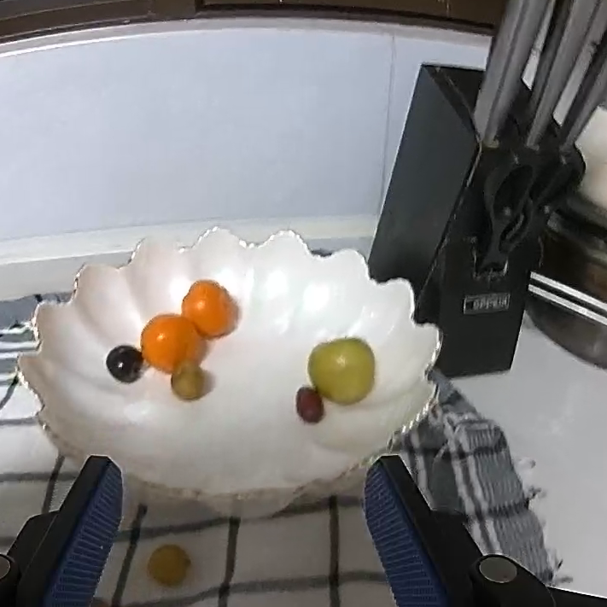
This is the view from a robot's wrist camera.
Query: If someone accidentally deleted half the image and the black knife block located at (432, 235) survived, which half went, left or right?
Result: Left.
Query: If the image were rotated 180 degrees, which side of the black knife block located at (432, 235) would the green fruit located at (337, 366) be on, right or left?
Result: Right.
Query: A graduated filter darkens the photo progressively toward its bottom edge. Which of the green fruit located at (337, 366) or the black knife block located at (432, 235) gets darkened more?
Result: The green fruit.
